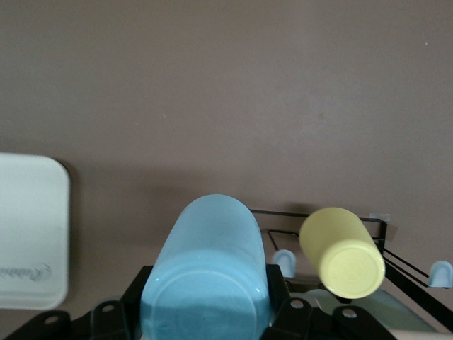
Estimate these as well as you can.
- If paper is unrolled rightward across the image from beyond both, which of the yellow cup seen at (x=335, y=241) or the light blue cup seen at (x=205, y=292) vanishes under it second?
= the yellow cup
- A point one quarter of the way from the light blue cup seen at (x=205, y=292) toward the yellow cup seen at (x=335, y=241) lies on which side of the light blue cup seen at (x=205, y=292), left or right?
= right
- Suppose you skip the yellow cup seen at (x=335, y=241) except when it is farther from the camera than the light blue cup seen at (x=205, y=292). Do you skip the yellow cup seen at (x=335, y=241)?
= no
